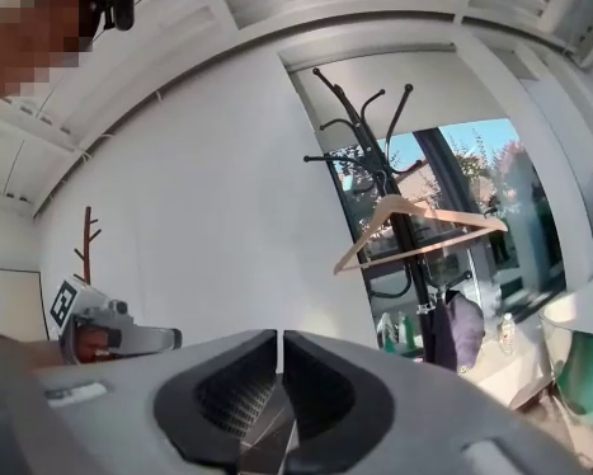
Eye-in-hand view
Let me know whether the surface at (408, 80) is farther from the camera than 0.8 m. Yes.
depth of the surface at (442, 150)
Use m. 0.971
Find the real distance, not the image one, between the surface at (442, 150) and the surface at (262, 235). Use m. 1.176
Along the viewing direction, how far away is the surface at (229, 73) in m? 1.015
Which is the closer of the two, the surface at (262, 235) or the surface at (442, 196)? surface at (262, 235)
